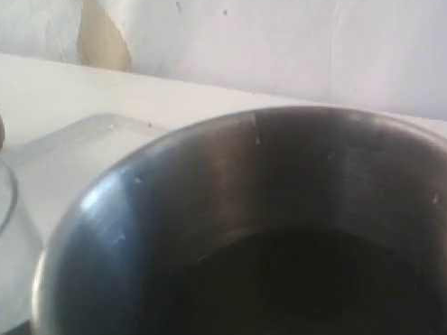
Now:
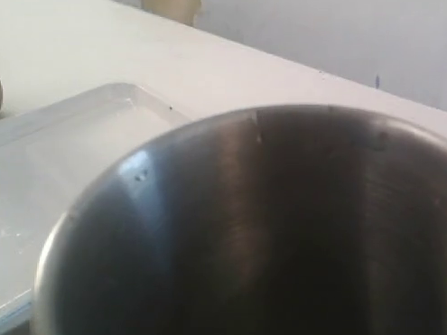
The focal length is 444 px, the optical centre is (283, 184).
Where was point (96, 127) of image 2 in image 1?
[89, 147]
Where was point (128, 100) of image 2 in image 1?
[108, 127]
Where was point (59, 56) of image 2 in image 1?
[29, 105]
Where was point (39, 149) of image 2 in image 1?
[48, 166]
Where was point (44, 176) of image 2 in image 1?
[62, 181]
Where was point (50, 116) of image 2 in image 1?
[46, 144]
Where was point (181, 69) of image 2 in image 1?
[142, 102]
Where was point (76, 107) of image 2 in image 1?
[65, 136]
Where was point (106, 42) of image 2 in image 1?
[67, 92]
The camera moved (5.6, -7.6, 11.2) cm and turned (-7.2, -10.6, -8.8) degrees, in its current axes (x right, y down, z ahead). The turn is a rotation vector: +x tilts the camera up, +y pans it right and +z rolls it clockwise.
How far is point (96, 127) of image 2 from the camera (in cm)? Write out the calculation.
Same point in image 1: (89, 147)
Lens distortion: small
With the camera's turn undone = (89, 147) rotated by (7.2, 10.6, 8.8) degrees = (189, 72)
Disparity in x = 189 - 96 = 93 px
Pixels from centre = 189 - 283 = -94 px
Depth = (focal length * move right - pixels from centre * move ahead) / disparity = (444 * 5.6 - (-94) * 11.2) / 93 = (2486.4 - (-1052.8)) / 93 = 3539.2 / 93 = 38.1 cm
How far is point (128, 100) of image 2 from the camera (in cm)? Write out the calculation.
Same point in image 1: (108, 127)
Lens distortion: small
With the camera's turn undone = (108, 127) rotated by (7.2, 10.6, 8.8) degrees = (208, 54)
Disparity in x = 208 - 128 = 80 px
Pixels from centre = 208 - 283 = -75 px
Depth = (focal length * move right - pixels from centre * move ahead) / disparity = (444 * 5.6 - (-75) * 11.2) / 80 = (2486.4 - (-840)) / 80 = 3326.4 / 80 = 41.6 cm
